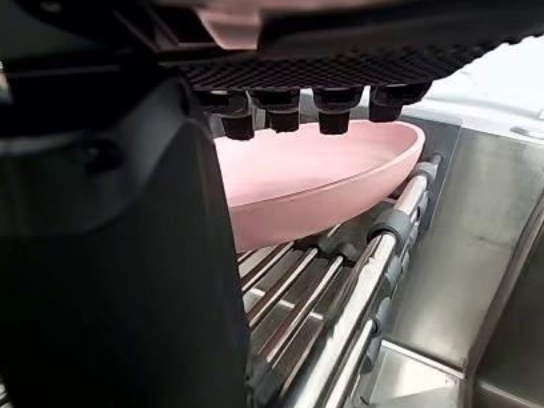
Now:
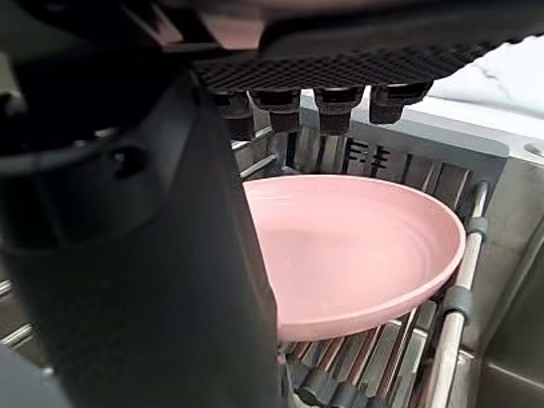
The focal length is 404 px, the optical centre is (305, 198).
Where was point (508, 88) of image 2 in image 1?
[484, 84]
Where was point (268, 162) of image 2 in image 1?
hidden
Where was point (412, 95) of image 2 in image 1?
on the gripper
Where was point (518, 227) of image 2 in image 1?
[508, 217]
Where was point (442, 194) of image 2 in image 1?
hidden
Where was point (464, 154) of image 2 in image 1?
[446, 132]
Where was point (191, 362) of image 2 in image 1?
on the gripper
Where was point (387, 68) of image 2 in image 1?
on the gripper
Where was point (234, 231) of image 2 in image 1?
on the gripper
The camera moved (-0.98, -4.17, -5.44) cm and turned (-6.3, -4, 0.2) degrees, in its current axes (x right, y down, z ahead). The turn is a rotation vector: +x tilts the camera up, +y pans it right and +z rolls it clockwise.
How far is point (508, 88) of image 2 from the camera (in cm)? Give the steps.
Match in image 1: (484, 84)
Lens distortion: small
With the camera's turn undone = (484, 84) rotated by (6.3, 4, -0.2) degrees = (526, 28)
Disparity in y = 28 - 88 = -60 px
Pixels from centre = 28 - 198 = -170 px
Depth = (focal length * move down - pixels from centre * move ahead) / disparity = (404 * (-4.17) - (-170) * (-5.44)) / (-60) = (-1684.68 - 924.8) / (-60) = -2609.48 / (-60) = 43.5 cm
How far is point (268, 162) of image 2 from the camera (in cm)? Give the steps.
Match in image 1: hidden, so can't triangulate
Depth ≈ 40.4 cm
